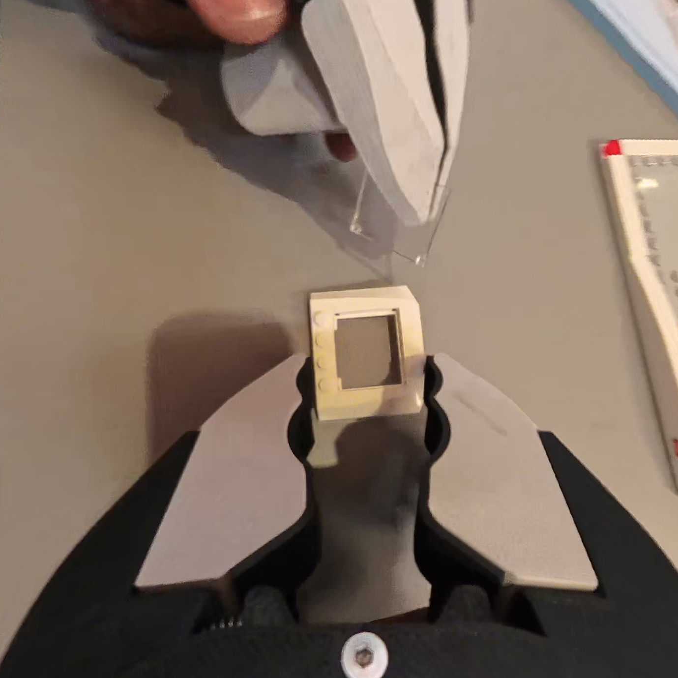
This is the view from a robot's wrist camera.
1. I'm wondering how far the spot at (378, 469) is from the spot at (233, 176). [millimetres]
About 127mm, straight-line.
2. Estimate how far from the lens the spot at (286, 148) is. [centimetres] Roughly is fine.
Maybe 17cm.
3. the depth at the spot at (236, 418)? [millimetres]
98mm, roughly.
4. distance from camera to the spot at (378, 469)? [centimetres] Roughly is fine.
About 14cm.
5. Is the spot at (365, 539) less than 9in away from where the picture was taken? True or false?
True
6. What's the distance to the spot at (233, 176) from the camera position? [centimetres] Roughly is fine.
Depth: 17cm.
